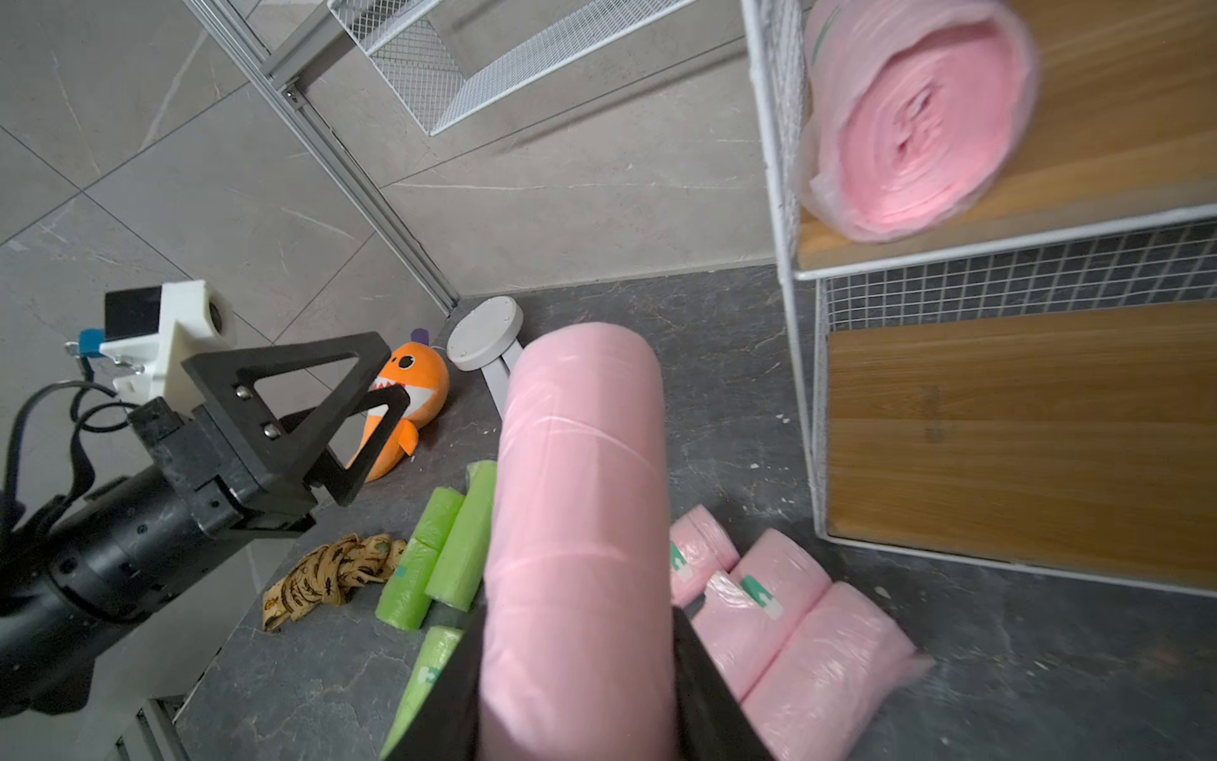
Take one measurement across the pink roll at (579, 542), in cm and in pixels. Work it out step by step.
Real size ≈ 3.6 cm
Edges: (490, 542), (665, 542)
Size in pixels = 665 - 490 = 175 px
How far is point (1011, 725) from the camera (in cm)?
23.0
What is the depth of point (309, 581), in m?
0.51
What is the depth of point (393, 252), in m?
0.83
